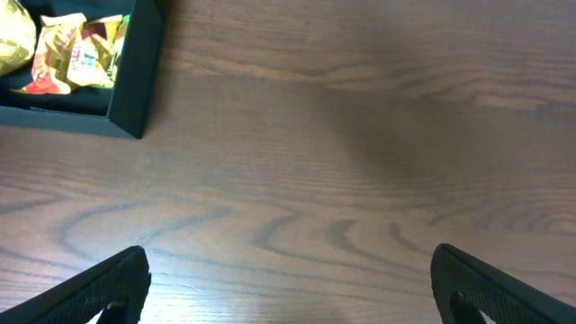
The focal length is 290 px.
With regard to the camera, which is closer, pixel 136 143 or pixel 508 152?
pixel 136 143

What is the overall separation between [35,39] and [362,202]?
0.459 meters

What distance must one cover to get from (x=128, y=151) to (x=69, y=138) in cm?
7.4

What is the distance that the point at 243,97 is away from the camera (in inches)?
15.47

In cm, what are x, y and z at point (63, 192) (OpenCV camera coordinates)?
(-26.6, 3.8, 34.7)

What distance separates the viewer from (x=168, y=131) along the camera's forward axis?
374mm

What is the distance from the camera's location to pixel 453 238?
1.249ft

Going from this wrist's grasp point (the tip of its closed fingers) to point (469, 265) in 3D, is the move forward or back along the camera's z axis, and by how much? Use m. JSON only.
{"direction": "back", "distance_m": 0.019}

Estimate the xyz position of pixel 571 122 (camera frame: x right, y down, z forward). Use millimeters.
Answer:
(431, -57, 436)

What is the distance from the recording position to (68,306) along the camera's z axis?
0.213 ft

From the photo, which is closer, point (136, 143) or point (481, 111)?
point (136, 143)

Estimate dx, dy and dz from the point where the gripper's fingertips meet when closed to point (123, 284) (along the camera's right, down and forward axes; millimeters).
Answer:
(-47, 1, -11)

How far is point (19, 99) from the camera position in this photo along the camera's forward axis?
1.192 feet

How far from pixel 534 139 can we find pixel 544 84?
9.5cm

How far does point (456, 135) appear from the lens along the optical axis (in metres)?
0.413

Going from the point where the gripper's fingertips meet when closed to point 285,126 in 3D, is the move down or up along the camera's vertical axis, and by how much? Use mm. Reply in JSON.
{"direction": "up", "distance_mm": 81}

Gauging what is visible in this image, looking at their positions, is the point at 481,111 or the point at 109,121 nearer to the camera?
the point at 109,121

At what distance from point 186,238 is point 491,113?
1.504 ft

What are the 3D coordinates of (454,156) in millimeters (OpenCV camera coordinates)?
(237, -7, 405)

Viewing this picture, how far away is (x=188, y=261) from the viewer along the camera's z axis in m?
0.345

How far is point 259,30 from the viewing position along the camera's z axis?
0.417m

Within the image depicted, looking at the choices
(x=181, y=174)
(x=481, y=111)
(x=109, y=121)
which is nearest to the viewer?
(x=109, y=121)

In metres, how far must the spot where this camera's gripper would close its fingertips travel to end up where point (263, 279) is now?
0.277

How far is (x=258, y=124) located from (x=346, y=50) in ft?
0.560

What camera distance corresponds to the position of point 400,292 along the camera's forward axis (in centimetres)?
36.1

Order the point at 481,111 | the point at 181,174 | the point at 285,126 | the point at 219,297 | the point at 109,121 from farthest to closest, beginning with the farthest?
the point at 481,111, the point at 285,126, the point at 181,174, the point at 219,297, the point at 109,121

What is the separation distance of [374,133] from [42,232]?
0.427 m
